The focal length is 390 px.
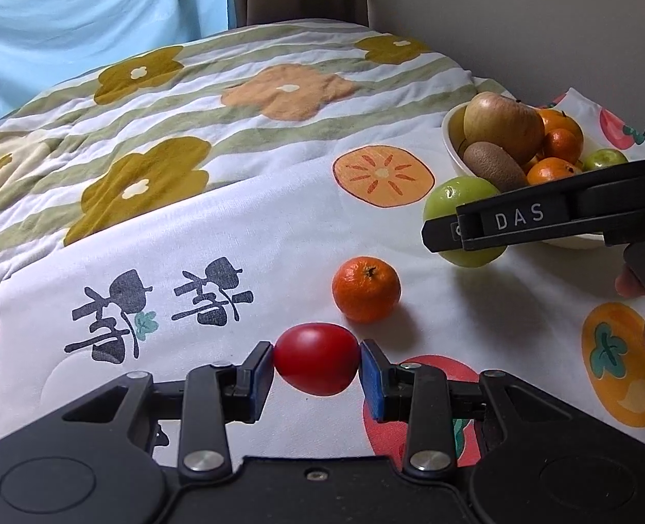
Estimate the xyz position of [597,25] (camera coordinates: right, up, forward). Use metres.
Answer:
(0.651, 0.557, 0.595)

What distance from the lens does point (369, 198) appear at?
0.292 metres

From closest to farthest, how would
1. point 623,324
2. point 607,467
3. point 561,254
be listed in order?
point 607,467 → point 623,324 → point 561,254

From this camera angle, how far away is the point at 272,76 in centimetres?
82.8

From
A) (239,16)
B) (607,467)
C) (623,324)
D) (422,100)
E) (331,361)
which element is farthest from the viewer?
(239,16)

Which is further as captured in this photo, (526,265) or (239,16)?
(239,16)

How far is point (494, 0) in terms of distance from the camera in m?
0.814

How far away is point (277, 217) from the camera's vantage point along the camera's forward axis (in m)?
0.278

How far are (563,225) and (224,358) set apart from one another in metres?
0.179

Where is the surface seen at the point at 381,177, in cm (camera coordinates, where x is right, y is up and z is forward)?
(4.8, 7.0, 30.8)

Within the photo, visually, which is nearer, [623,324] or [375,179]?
[623,324]

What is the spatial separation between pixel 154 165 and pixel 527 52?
38.11 inches

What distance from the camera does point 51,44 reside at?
0.947 m

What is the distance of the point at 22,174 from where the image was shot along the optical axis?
0.631 metres

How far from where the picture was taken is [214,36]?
101.8 cm

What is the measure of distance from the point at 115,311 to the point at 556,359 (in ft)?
0.933

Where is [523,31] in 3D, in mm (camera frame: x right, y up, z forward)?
(548, 625, 796)

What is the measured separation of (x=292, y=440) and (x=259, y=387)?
0.267 ft

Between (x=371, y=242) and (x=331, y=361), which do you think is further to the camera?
(x=371, y=242)

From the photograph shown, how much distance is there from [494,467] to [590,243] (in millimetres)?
243

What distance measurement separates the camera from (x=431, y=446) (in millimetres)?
66

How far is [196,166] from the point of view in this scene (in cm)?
59.5

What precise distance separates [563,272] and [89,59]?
1525mm
